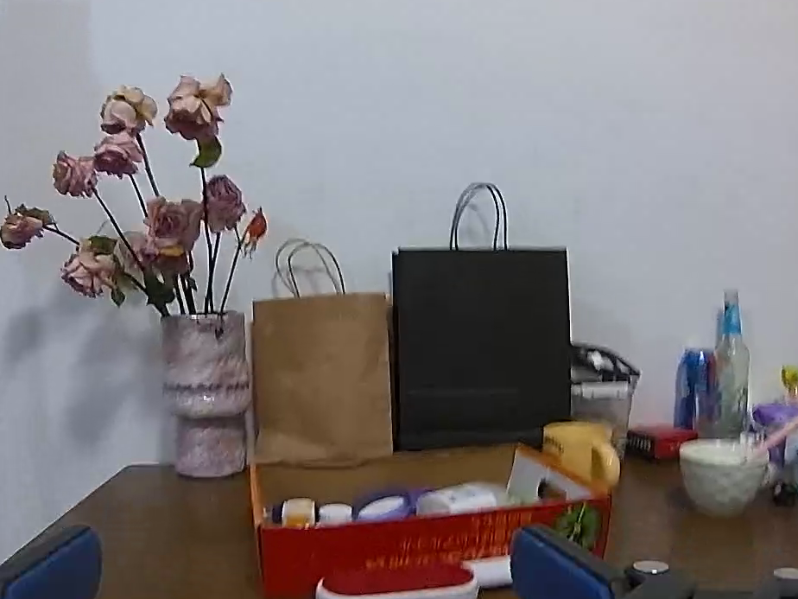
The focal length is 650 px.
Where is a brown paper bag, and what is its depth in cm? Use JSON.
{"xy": [322, 381], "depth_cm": 94.9}
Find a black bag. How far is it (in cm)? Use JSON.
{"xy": [481, 322], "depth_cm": 88.4}
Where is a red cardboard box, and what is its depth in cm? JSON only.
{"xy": [294, 557], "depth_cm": 51.3}
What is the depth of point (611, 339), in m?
0.981
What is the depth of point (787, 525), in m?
0.569
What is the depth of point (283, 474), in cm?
73.6
